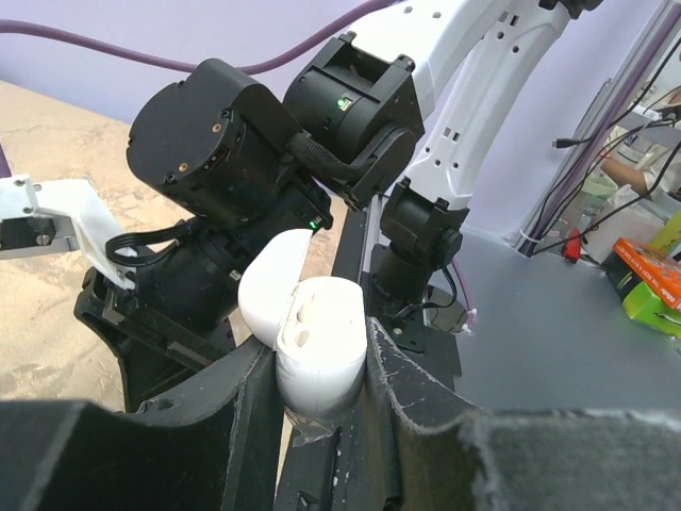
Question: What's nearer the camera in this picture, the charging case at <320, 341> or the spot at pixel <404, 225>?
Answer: the charging case at <320, 341>

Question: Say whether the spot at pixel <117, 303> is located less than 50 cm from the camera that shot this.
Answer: yes

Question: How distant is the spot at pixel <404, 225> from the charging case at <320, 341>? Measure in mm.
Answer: approx. 350 mm

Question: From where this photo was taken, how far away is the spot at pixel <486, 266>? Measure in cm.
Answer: approx. 66.7 cm

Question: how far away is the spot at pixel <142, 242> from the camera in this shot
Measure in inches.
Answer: approx. 8.8 in

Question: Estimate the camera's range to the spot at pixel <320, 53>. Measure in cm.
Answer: approx. 26.0 cm

